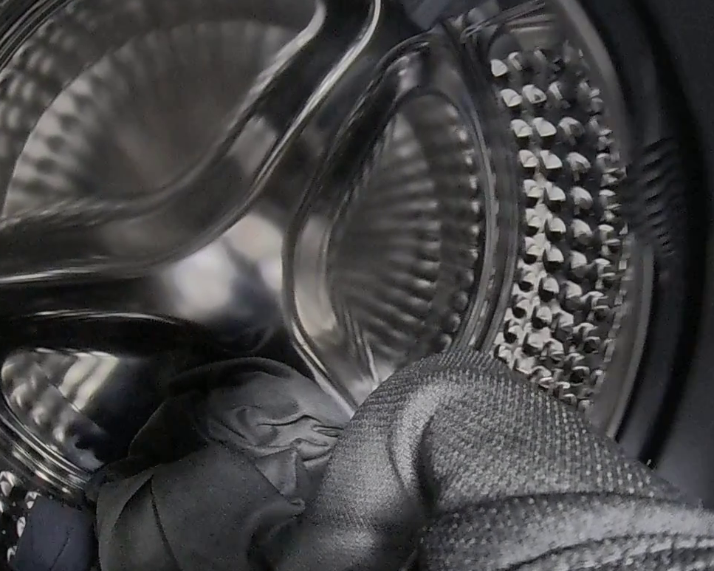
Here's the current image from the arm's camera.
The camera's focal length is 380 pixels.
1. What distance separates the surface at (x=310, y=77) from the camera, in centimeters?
26.2
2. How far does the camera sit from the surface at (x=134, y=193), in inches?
9.6
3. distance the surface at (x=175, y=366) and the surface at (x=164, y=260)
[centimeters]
8.2
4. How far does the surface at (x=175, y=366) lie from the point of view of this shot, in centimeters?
29.0
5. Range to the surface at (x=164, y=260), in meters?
0.263
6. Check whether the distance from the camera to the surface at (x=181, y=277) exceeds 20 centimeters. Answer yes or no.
yes
